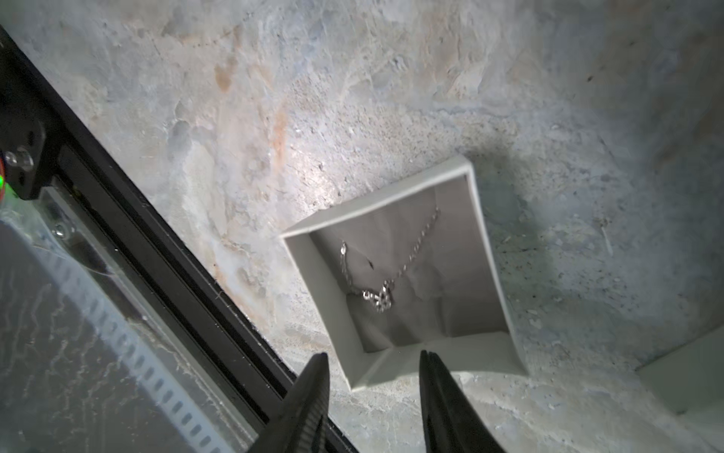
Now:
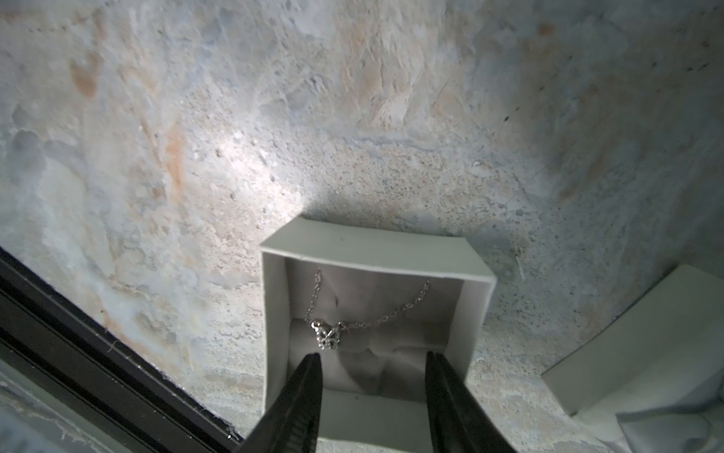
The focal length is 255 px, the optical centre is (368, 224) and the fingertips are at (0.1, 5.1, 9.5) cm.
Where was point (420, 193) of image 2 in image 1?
[493, 159]
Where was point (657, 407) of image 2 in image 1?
out of view
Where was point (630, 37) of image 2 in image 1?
out of view
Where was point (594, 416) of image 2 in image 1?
[710, 417]
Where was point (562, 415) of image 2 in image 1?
[665, 427]
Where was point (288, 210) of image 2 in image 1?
[366, 178]
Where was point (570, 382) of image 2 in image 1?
[675, 380]
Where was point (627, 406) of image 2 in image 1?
out of view
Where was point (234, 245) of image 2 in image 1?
[318, 210]
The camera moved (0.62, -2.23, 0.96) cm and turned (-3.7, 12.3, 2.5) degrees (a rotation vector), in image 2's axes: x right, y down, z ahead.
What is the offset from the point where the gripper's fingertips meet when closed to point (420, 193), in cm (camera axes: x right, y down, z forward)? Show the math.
Same point in image 1: (493, 159)
Lens distortion: small
With the camera's turn undone = (493, 159) rotated by (3.7, -12.3, -2.5) degrees = (429, 143)
Shift in y = 143 - 193 = -50 px
Pixels from centre = 143 - 224 = -81 px
Depth = (focal length * move down - pixels from centre * move ahead) / shift = (255 * (-2.23) - (-81) * 0.96) / (-50) = (-568.65 - (-77.76)) / (-50) = -490.89 / (-50) = 9.8 cm
Right of the camera = (x - centre x) * depth / focal length = (420 - 368) * 9.8 / 255 = 2.0 cm
Down from the camera = (y - centre y) * depth / focal length = (193 - 224) * 9.8 / 255 = -1.2 cm
From the fingertips = (right, down, depth) - fingertips = (2.0, -1.2, 9.8) - (0.1, 5.1, 9.5) = (1.9, -6.3, 0.3) cm
Is that point where the fingertips would close? no
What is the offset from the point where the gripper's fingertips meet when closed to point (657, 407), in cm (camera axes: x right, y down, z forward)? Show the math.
Same point in image 1: out of view, so can't triangulate
Depth ≈ 9.5 cm
Right of the camera ≈ 10.8 cm
Down from the camera ≈ 6.4 cm
From the fingertips = (right, down, depth) - fingertips = (10.8, 6.4, 9.5) - (0.1, 5.1, 9.5) = (10.7, 1.3, 0.0) cm
Is that point where the fingertips would close? no
